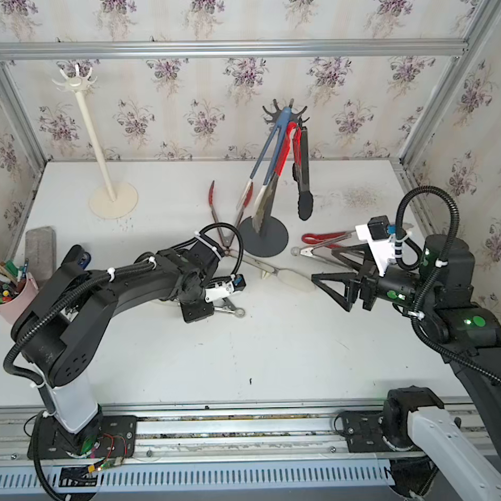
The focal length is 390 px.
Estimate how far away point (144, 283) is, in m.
0.570
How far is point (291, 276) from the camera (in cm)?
93.4
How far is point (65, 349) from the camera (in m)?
0.464
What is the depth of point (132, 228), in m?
1.072
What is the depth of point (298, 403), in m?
0.804
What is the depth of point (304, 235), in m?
1.038
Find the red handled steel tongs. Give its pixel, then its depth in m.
(267, 193), 0.842 m
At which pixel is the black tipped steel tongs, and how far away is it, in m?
(301, 172), 0.804 m
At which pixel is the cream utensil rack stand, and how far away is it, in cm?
(111, 201), 112.0 cm
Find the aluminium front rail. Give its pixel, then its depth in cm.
(301, 434), 76.3 cm
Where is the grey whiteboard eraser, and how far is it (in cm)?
(40, 250), 98.3 cm
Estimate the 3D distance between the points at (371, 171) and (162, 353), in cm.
83.9
